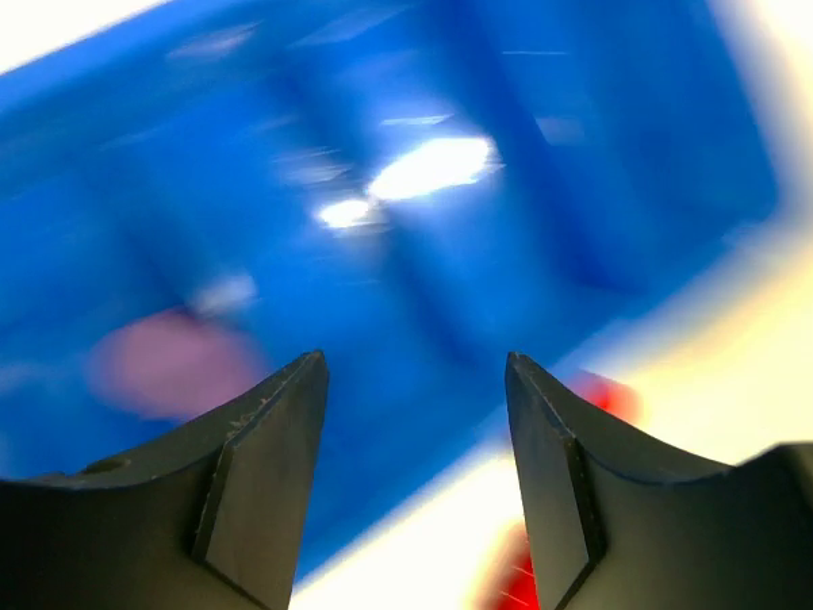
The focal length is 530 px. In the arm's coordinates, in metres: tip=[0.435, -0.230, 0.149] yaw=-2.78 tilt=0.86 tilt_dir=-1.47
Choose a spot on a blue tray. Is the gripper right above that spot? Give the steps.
Blue tray: pixel (415, 176)
Where the gripper would land: (352, 323)
Gap right in the image ≈ 0.034 m
Gap up in the image ≈ 0.077 m
Image right, in the arm's axes = (cos(yaw), sin(yaw)) = (cos(-2.78), sin(-2.78)) = (-0.935, -0.354)
Image up, in the arm's axes = (-sin(yaw), cos(yaw)) = (0.354, -0.935)
Move = gap right * image right + gap up * image up = 0.034 * (-0.935, -0.354) + 0.077 * (0.354, -0.935) = (-0.005, -0.084) m
Goal = tip + move = (0.435, -0.230) + (-0.005, -0.084) = (0.430, -0.314) m
Length of the move = sqrt((-0.005)^2 + (-0.084)^2) = 0.084 m
Lined up (within 0.02 m)? 0.084 >= 0.02, so no
